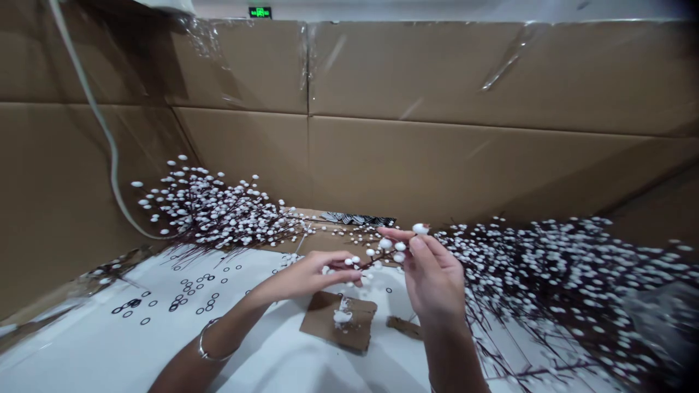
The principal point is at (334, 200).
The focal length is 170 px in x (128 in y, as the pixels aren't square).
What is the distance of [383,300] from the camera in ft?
1.301

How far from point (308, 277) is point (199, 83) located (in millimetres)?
551

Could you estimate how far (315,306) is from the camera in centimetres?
37.0

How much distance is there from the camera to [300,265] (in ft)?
0.728

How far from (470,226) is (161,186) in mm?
902

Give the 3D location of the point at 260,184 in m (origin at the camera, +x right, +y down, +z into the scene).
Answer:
(-0.231, -0.065, 0.540)

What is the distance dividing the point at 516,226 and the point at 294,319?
67.9 centimetres

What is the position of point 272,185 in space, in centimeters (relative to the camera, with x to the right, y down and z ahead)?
(-19.4, -6.0, 53.9)

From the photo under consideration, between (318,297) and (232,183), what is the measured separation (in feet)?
1.657

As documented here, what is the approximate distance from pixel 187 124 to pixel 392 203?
626 mm

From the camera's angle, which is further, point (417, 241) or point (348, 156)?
point (348, 156)

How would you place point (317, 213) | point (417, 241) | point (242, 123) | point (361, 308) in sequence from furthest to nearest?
point (317, 213) → point (242, 123) → point (361, 308) → point (417, 241)

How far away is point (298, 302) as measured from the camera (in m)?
0.376

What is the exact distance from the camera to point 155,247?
1.563ft

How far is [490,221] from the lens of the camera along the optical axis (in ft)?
1.740

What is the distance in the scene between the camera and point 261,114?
15.78 inches

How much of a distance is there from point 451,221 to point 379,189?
0.858ft

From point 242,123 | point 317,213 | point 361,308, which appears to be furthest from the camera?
point 317,213

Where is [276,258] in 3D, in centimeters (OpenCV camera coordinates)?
(-16.3, 22.0, 48.4)

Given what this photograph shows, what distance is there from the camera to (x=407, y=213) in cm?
54.1

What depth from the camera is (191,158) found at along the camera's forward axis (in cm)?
50.0

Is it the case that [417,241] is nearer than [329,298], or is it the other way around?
[417,241]
